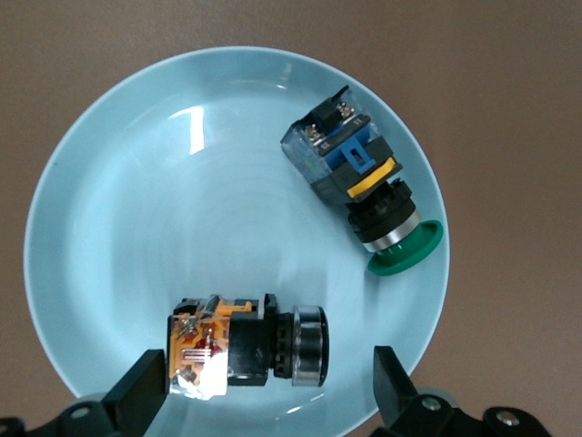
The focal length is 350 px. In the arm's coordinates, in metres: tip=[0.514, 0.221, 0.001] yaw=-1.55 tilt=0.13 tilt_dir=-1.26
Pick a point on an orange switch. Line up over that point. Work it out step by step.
Orange switch: pixel (246, 346)
Spot straight below the gripper: (271, 355)
Gap right in the image ≈ -0.011 m
Gap up in the image ≈ 0.013 m
Image right, in the arm's axes = (cos(yaw), sin(yaw)) = (cos(-1.55), sin(-1.55)) = (0.021, -1.000)
Image up, in the arm's axes = (-sin(yaw), cos(yaw)) = (1.000, 0.021)
Move = gap right * image right + gap up * image up = -0.011 * (0.021, -1.000) + 0.013 * (1.000, 0.021) = (0.013, 0.011) m
Goal = tip + move = (0.514, 0.221) + (0.013, 0.011) = (0.527, 0.232) m
Length of the move = sqrt(0.013^2 + 0.011^2) = 0.017 m
Lined up already (within 0.02 m)? 0.017 < 0.02, so yes
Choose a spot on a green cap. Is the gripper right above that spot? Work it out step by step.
Green cap: pixel (407, 250)
Spot straight below the gripper: (271, 355)
Gap right in the image ≈ 0.061 m
Gap up in the image ≈ 0.049 m
Image right, in the arm's axes = (cos(yaw), sin(yaw)) = (cos(-1.55), sin(-1.55)) = (0.021, -1.000)
Image up, in the arm's axes = (-sin(yaw), cos(yaw)) = (1.000, 0.021)
Move = gap right * image right + gap up * image up = 0.061 * (0.021, -1.000) + 0.049 * (1.000, 0.021) = (0.050, -0.060) m
Goal = tip + move = (0.514, 0.221) + (0.050, -0.060) = (0.564, 0.161) m
Length of the move = sqrt(0.050^2 + (-0.060)^2) = 0.078 m
Lined up (within 0.02 m)? 0.078 >= 0.02, so no
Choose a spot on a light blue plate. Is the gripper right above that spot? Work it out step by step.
Light blue plate: pixel (136, 182)
Spot straight below the gripper: (271, 355)
Gap right in the image ≈ -0.060 m
Gap up in the image ≈ 0.081 m
Image right, in the arm's axes = (cos(yaw), sin(yaw)) = (cos(-1.55), sin(-1.55)) = (0.021, -1.000)
Image up, in the arm's axes = (-sin(yaw), cos(yaw)) = (1.000, 0.021)
Move = gap right * image right + gap up * image up = -0.060 * (0.021, -1.000) + 0.081 * (1.000, 0.021) = (0.080, 0.062) m
Goal = tip + move = (0.514, 0.221) + (0.080, 0.062) = (0.594, 0.283) m
Length of the move = sqrt(0.080^2 + 0.062^2) = 0.101 m
Lined up (within 0.02 m)? 0.101 >= 0.02, so no
